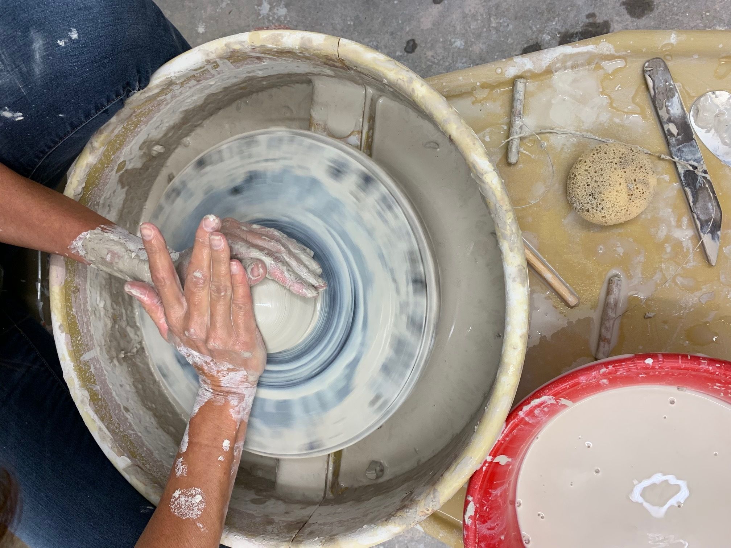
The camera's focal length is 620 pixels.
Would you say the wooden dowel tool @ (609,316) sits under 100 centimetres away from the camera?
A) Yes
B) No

A

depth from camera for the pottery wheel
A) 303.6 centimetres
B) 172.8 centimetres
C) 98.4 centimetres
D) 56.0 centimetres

D

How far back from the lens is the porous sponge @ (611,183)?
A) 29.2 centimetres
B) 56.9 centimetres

B

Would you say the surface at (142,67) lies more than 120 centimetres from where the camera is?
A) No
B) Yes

A

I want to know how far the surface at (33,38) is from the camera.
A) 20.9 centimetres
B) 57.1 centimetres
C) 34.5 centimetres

B

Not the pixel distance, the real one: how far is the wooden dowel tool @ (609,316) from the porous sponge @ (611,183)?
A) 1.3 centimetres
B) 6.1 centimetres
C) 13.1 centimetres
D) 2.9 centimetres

C

